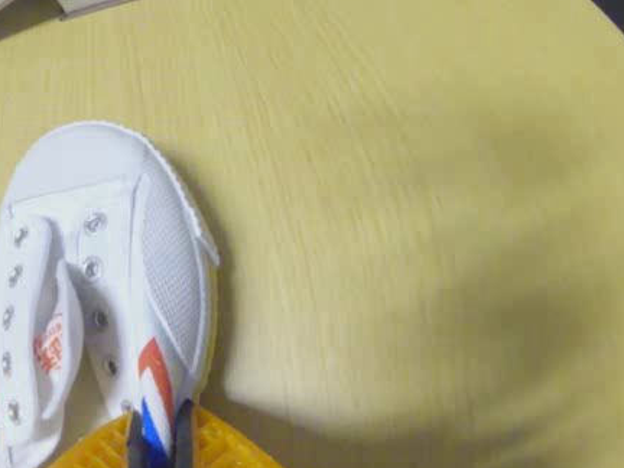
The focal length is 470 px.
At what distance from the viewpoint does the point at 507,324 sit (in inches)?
7.36

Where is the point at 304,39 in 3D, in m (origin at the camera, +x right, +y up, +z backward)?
(0.002, 0.121, -0.242)

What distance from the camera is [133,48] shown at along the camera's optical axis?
24.7 cm

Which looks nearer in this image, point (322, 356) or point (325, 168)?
point (322, 356)

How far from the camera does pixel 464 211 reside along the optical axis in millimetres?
204

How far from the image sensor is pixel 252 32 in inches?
9.67

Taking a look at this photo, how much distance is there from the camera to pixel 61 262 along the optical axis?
0.506 ft

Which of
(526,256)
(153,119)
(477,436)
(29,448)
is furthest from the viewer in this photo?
(153,119)

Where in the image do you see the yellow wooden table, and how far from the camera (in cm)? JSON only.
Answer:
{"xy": [458, 176], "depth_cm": 21.0}

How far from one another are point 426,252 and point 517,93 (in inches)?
4.55

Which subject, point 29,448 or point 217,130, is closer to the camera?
point 29,448

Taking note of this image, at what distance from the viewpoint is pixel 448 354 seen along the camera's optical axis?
0.18 meters

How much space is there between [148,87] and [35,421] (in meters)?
0.20

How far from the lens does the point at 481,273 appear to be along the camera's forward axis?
19.4cm

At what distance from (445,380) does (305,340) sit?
62mm

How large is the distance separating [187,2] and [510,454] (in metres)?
0.33

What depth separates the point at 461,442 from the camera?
0.17 m

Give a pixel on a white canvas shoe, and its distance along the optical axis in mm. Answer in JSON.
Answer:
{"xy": [94, 278], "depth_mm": 153}

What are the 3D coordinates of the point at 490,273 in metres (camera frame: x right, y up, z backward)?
(0.078, -0.019, -0.194)
